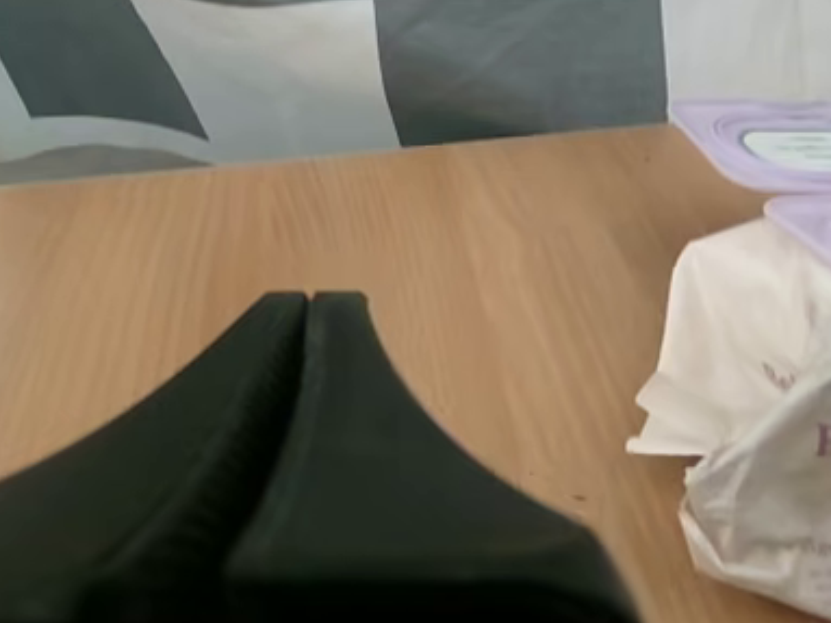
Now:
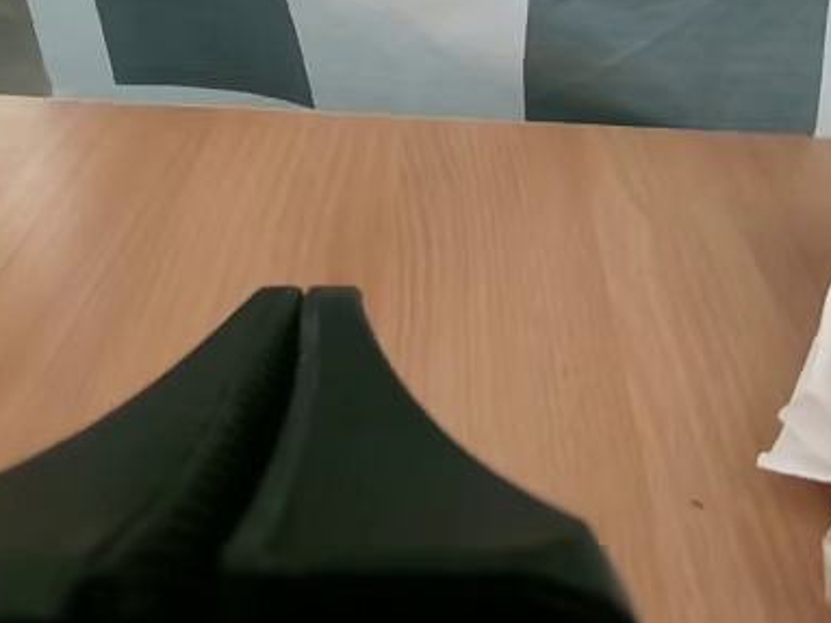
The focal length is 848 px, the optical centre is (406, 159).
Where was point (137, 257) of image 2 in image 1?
[8, 345]
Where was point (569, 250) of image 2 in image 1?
[442, 270]
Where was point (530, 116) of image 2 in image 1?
[401, 138]
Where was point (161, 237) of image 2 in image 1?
[32, 321]
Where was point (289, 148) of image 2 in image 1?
[159, 210]
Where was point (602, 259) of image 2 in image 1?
[474, 273]
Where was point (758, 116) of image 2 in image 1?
[612, 111]
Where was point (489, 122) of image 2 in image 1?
[357, 155]
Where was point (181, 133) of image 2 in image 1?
[47, 211]
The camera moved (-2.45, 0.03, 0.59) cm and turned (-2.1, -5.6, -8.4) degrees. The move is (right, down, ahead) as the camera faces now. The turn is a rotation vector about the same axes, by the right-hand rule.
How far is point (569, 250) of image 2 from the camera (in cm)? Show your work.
Same point in image 1: (442, 270)
Lens distortion: small
Corrected for the turn = (442, 270) rotated by (2.1, 5.6, 8.4) degrees = (511, 250)
Shift in x = 511 − 569 = -58 px
Pixels from centre = 511 − 406 = 105 px
Depth = (focal length × move right − pixels from centre × move ahead) / shift = (848 × (-2.45) − 105 × 0.59) / (-58) = (-2077.6 − 61.95) / (-58) = -2139.55 / (-58) = 36.9 cm
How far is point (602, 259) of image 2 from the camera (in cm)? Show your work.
Same point in image 1: (474, 273)
Lens distortion: small
Corrected for the turn = (474, 273) rotated by (2.1, 5.6, 8.4) degrees = (542, 258)
Shift in x = 542 − 602 = -60 px
Pixels from centre = 542 − 406 = 136 px
Depth = (focal length × move right − pixels from centre × move ahead) / shift = (848 × (-2.45) − 136 × 0.59) / (-60) = (-2077.6 − 80.24) / (-60) = -2157.84 / (-60) = 36.0 cm
